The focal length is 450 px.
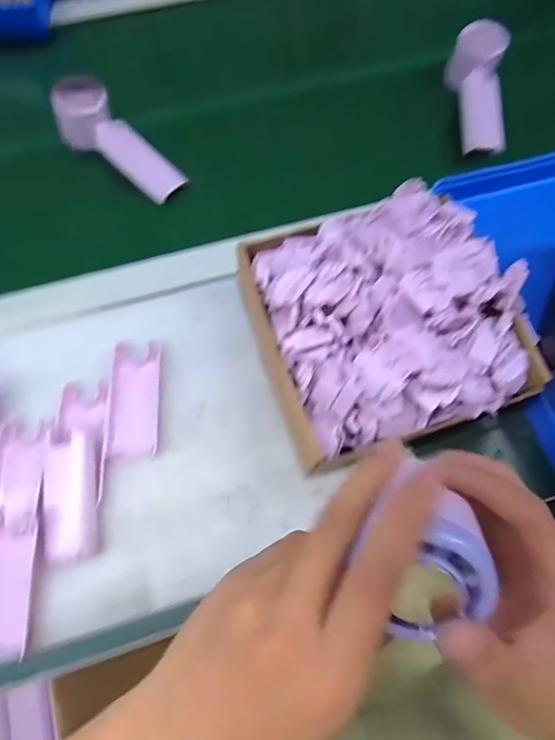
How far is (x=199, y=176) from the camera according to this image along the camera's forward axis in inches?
33.49

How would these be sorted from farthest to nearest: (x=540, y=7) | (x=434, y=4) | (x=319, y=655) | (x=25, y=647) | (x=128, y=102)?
(x=540, y=7) → (x=128, y=102) → (x=434, y=4) → (x=25, y=647) → (x=319, y=655)

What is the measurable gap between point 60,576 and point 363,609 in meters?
0.277

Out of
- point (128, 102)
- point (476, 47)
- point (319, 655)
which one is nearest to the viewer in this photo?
point (319, 655)

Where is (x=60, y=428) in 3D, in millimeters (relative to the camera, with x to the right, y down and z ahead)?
(-184, 49, 380)

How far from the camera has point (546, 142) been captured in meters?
1.465

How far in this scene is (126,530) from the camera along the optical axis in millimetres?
367

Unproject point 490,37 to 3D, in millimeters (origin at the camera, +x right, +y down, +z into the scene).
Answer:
(234, -367, 494)

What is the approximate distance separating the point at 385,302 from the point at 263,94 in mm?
598

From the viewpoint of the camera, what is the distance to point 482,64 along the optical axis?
0.504 m

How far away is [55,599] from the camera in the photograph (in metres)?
0.338

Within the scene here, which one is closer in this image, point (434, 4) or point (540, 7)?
point (434, 4)

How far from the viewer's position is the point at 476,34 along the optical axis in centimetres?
50.1

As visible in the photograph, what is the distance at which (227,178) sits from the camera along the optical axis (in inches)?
32.91

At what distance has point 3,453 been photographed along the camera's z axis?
379 millimetres

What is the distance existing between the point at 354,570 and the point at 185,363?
0.278 m

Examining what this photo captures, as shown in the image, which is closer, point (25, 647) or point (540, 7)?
point (25, 647)

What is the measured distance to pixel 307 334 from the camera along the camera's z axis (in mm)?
339

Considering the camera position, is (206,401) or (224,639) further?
(206,401)

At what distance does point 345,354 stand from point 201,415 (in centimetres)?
14.4

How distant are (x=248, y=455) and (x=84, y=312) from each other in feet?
0.771

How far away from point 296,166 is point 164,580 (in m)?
0.668

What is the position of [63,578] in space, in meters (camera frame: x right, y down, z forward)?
(-0.164, 0.159, 0.342)
